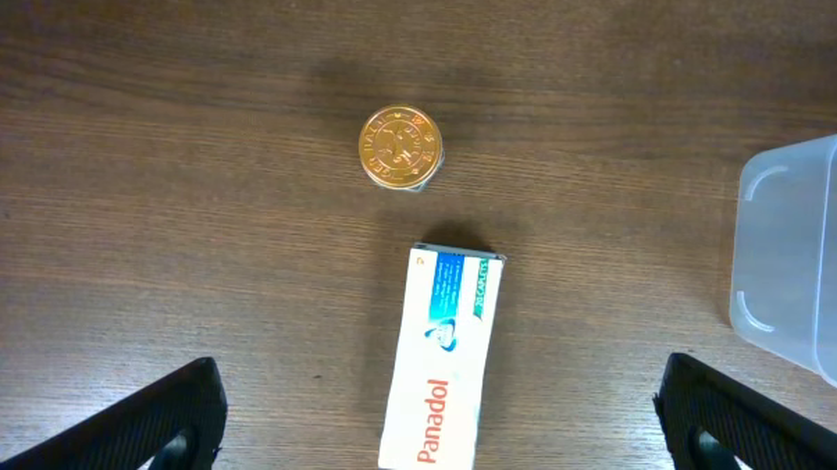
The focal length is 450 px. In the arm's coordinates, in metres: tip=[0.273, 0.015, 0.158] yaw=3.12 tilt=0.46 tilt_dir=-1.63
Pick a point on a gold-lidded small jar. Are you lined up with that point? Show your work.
Gold-lidded small jar: pixel (399, 141)
Spot straight below the gripper: (440, 289)
Offset right in the image ≈ -0.020 m
Offset up in the image ≈ 0.073 m
Image right, in the arm's axes = (cos(yaw), sin(yaw)) = (cos(3.12), sin(3.12)) = (-1.000, 0.022)
Image up, in the arm's axes = (-sin(yaw), cos(yaw)) = (-0.022, -1.000)
Move = offset right * image right + offset up * image up = -0.020 * (-1.000, 0.022) + 0.073 * (-0.022, -1.000) = (0.018, -0.073) m
New position = tip + move = (0.273, 0.015) + (0.018, -0.073) = (0.291, -0.058) m
Distance to move = sqrt(0.018^2 + (-0.073)^2) = 0.075 m
Lined up (within 0.02 m)? 0.075 >= 0.02, so no
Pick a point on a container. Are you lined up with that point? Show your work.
Container: pixel (811, 266)
Spot straight below the gripper: (440, 289)
Offset right in the image ≈ 0.163 m
Offset up in the image ≈ 0.017 m
Image right, in the arm's axes = (cos(yaw), sin(yaw)) = (cos(3.12), sin(3.12)) = (-1.000, 0.022)
Image up, in the arm's axes = (-sin(yaw), cos(yaw)) = (-0.022, -1.000)
Move = offset right * image right + offset up * image up = 0.163 * (-1.000, 0.022) + 0.017 * (-0.022, -1.000) = (-0.163, -0.013) m
New position = tip + move = (0.273, 0.015) + (-0.163, -0.013) = (0.110, 0.002) m
Distance to move = sqrt((-0.163)^2 + (-0.013)^2) = 0.164 m
Lined up (within 0.02 m)? 0.164 >= 0.02, so no
